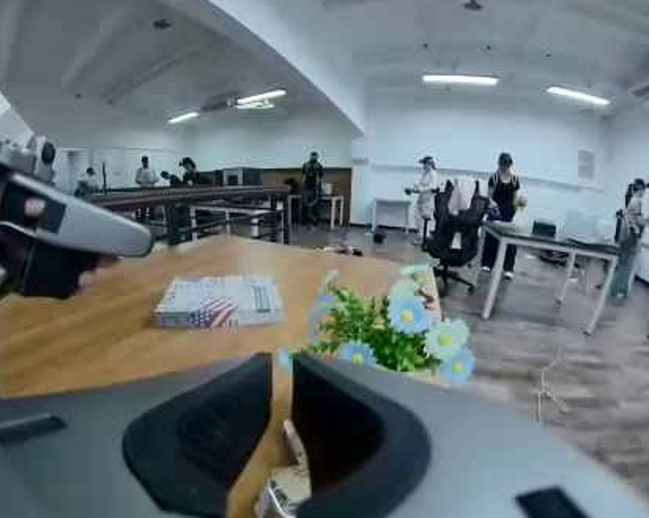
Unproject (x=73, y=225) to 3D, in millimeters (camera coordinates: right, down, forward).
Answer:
(-152, -18, 95)

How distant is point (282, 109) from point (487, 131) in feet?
13.963

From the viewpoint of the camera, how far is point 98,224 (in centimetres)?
10.7

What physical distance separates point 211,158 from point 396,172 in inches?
171.66

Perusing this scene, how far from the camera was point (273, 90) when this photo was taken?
12.385 feet

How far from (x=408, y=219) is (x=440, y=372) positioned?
4.735m

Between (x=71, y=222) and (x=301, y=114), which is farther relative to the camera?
(x=301, y=114)

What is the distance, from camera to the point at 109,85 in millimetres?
2882

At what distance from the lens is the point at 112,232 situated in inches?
4.54

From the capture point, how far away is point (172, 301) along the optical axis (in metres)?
0.413

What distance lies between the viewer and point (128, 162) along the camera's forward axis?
4.171 metres

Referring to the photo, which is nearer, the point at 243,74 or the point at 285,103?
the point at 243,74

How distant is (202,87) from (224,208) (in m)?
3.426

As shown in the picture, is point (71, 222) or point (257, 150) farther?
point (257, 150)

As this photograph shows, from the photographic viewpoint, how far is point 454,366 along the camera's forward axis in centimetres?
20.7

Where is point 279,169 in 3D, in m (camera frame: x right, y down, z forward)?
(-1.006, -2.093, 5.198)

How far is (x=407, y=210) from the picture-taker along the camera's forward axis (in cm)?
472.1

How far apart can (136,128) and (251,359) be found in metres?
6.876

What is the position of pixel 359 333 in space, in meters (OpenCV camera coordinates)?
(0.038, 0.078, 0.251)

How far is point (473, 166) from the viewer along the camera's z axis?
13.157 feet

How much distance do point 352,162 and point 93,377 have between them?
5.251 meters

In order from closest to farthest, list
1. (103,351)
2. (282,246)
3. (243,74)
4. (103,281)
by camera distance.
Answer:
(103,351) < (103,281) < (282,246) < (243,74)

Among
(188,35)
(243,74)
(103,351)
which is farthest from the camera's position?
(243,74)
